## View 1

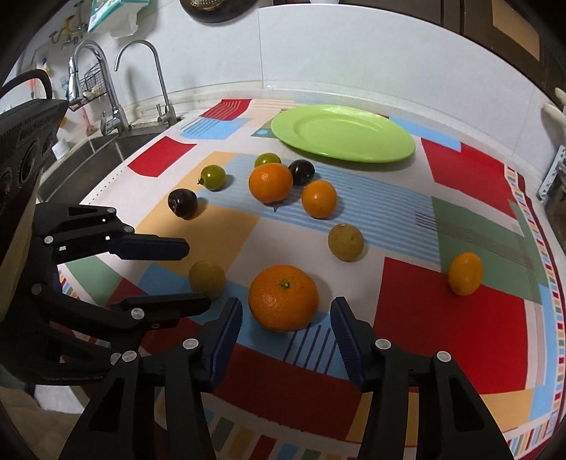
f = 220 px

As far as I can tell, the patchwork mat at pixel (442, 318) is 12.5 centimeters from the camera.
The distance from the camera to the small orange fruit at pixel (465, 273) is 12.1 centimeters.
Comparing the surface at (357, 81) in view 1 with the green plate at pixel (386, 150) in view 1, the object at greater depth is the surface at (357, 81) in view 1.
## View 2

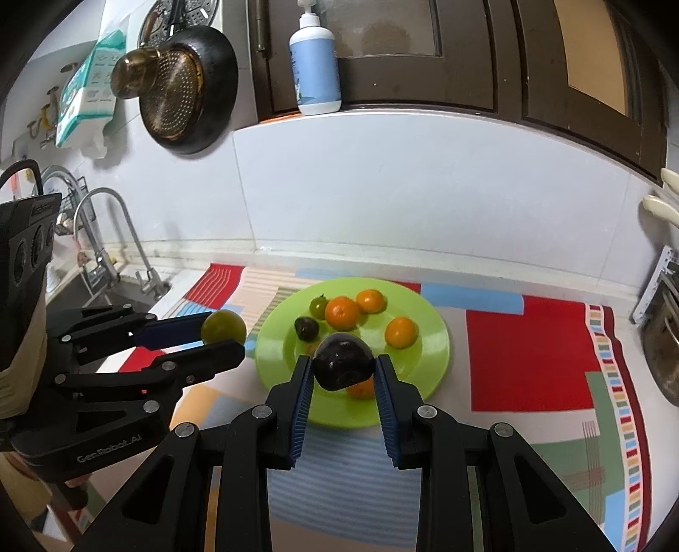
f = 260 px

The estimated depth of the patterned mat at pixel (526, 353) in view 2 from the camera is 25.7 centimeters.
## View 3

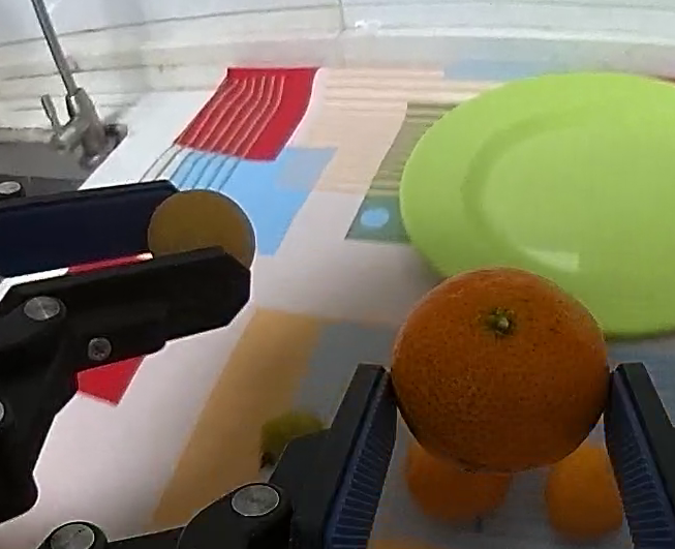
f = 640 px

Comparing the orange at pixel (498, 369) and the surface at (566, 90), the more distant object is the surface at (566, 90).
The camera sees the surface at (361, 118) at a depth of 43.3 centimeters.
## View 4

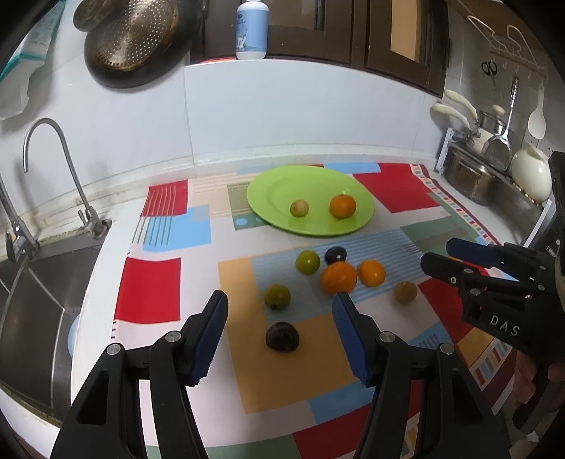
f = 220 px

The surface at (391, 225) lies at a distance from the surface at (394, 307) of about 16.1 centimeters.
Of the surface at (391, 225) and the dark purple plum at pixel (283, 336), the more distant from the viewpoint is the surface at (391, 225).
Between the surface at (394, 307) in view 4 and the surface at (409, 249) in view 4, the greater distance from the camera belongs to the surface at (409, 249) in view 4.
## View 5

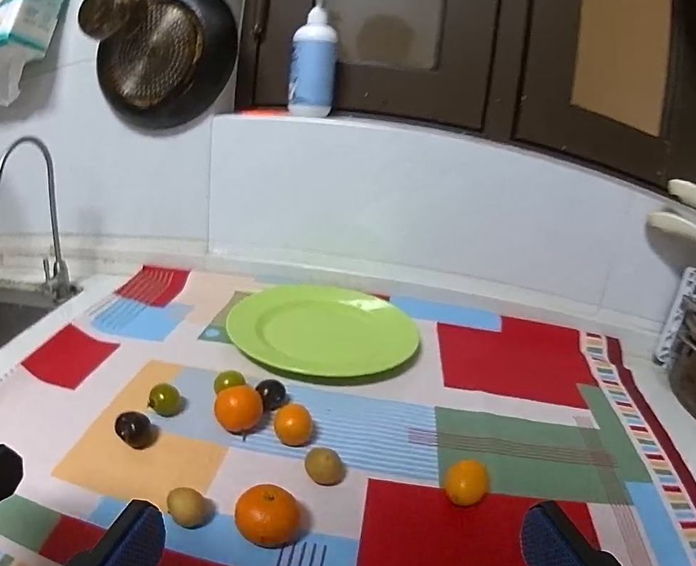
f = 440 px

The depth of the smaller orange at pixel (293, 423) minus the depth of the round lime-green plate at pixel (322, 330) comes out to -19.0 centimeters.
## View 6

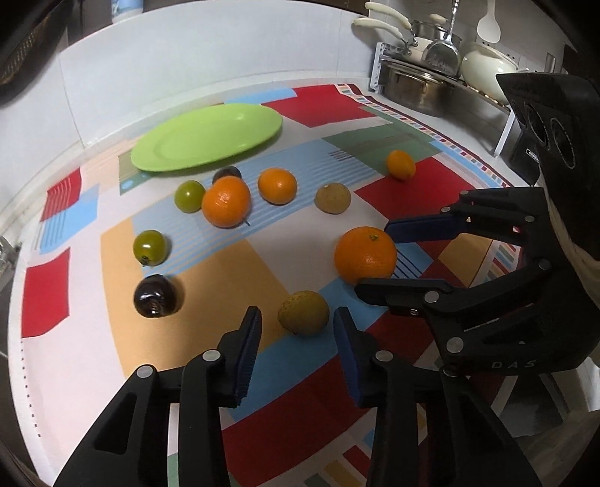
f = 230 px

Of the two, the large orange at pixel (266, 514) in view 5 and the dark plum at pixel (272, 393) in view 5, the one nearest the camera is the large orange.
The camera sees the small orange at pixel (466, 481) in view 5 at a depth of 27.7 centimeters.
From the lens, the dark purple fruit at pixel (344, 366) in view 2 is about 10.8 centimeters away.
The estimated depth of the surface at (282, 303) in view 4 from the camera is 20.8 centimeters.
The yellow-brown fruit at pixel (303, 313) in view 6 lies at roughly 11.5 centimeters from the camera.
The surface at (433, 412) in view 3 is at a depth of 10.7 centimeters.
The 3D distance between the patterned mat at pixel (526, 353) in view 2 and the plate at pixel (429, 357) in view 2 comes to 13.5 centimeters.
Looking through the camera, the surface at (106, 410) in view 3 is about 30.3 centimeters away.
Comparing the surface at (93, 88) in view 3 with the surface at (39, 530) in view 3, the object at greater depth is the surface at (93, 88) in view 3.
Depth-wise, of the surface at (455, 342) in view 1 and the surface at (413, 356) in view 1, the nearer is the surface at (413, 356) in view 1.
